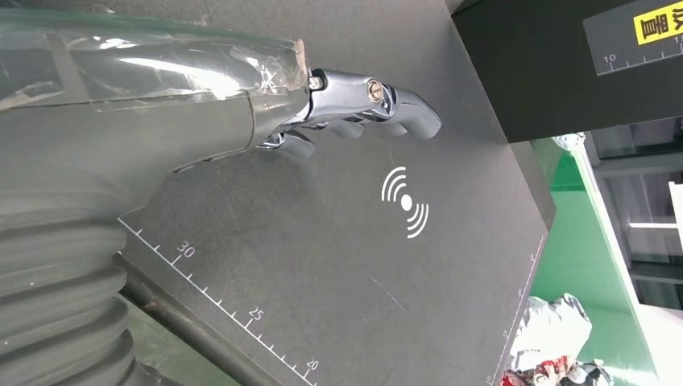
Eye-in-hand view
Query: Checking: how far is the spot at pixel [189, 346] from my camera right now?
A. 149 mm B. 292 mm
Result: A.
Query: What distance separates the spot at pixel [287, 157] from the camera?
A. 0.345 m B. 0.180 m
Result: B.
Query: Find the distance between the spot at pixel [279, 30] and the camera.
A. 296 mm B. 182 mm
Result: B.
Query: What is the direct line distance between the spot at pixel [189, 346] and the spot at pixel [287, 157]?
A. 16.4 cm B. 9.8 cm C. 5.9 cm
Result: B.
